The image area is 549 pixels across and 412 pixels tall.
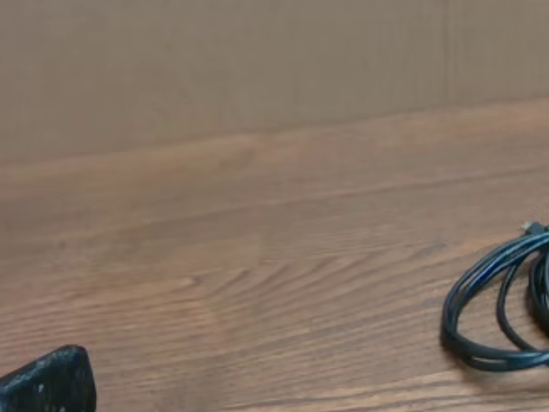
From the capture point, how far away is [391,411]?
285mm

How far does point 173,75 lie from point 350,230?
0.954ft

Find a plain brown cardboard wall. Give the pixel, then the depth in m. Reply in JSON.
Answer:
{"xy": [333, 0], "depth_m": 0.559}

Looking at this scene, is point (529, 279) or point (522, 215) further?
point (522, 215)

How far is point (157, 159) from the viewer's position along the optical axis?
61.0 centimetres

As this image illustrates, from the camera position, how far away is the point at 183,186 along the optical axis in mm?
546

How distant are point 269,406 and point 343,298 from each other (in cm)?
9.2

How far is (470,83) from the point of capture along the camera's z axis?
593 millimetres

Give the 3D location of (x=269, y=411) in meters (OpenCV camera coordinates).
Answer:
(-0.001, 0.110, 0.302)

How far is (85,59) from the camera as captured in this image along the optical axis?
23.83 inches

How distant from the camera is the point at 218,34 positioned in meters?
0.584

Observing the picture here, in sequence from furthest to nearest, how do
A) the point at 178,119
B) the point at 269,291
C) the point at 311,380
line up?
the point at 178,119
the point at 269,291
the point at 311,380

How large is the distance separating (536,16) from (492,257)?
347 mm

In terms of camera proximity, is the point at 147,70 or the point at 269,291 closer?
the point at 269,291

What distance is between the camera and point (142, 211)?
52.0cm

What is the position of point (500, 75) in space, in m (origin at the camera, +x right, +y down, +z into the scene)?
(0.256, -0.149, 0.586)

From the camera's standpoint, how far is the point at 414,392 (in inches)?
11.44

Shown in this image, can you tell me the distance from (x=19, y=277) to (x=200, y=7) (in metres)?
0.304
